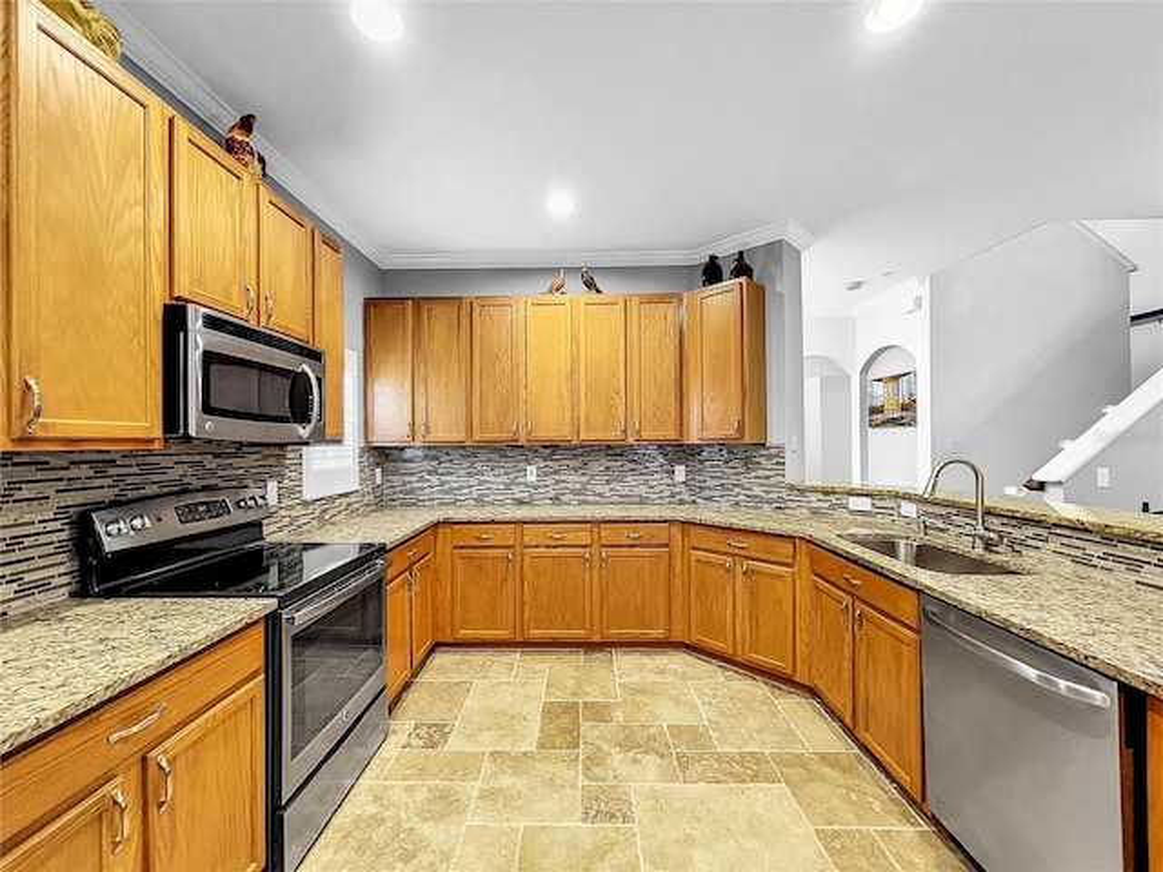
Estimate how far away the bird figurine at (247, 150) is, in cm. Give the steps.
Endpoints: (247, 113), (261, 178)
True size ≈ 24.8 cm
Apparent size = sqrt((261 - 247)^2 + (178 - 113)^2) = 66 px
Focal length ≈ 510 px
Distance = focal length * true size / apparent size = 510 * 24.8 / 66 = 191.6 cm
